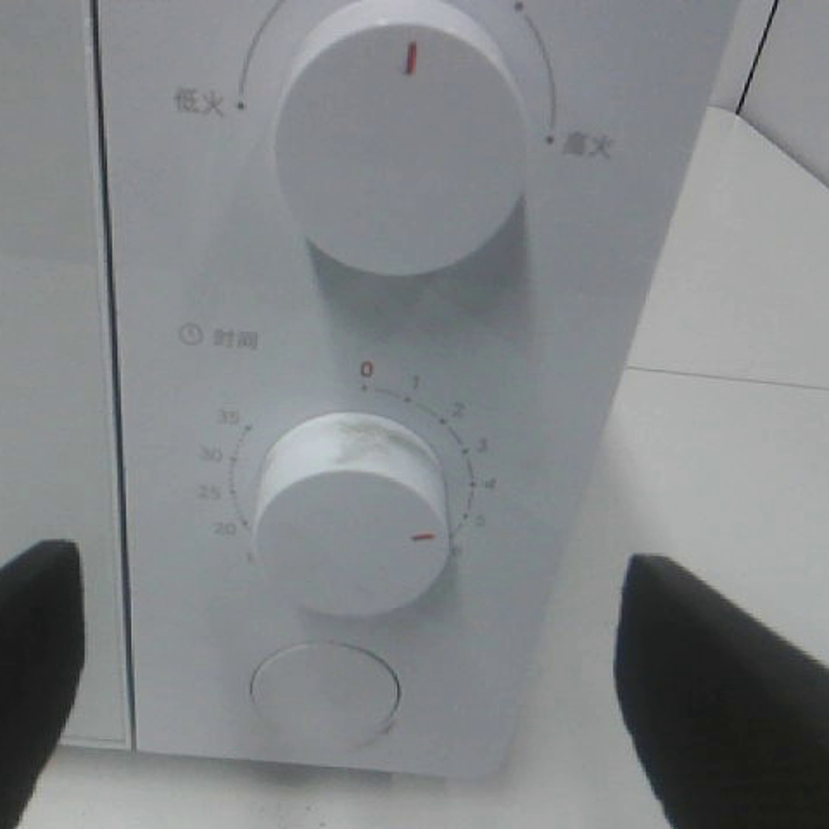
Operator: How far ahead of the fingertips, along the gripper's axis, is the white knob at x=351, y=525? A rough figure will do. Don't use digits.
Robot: Three centimetres
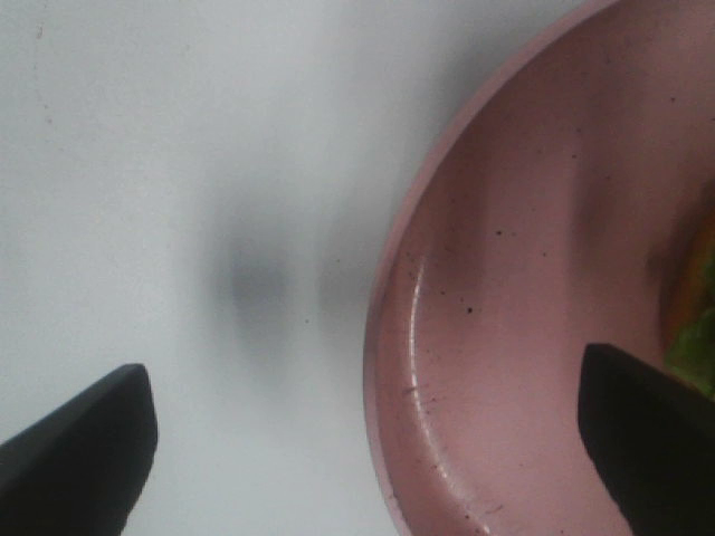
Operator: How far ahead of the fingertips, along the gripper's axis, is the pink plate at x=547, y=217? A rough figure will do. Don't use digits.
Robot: Four centimetres
